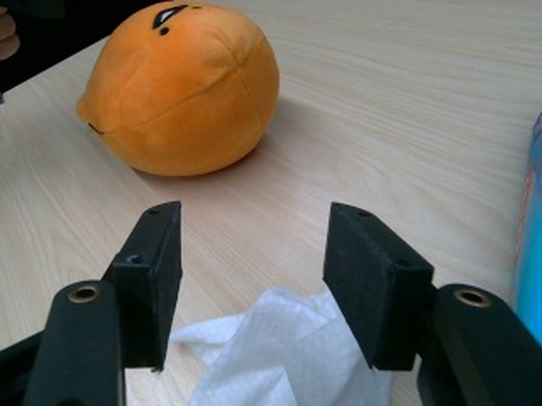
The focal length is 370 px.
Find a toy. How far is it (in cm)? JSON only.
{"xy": [176, 104], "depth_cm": 21.0}
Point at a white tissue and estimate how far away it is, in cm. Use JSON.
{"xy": [280, 352], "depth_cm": 14.8}
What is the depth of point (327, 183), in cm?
23.6
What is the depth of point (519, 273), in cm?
12.5
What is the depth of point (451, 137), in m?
0.232
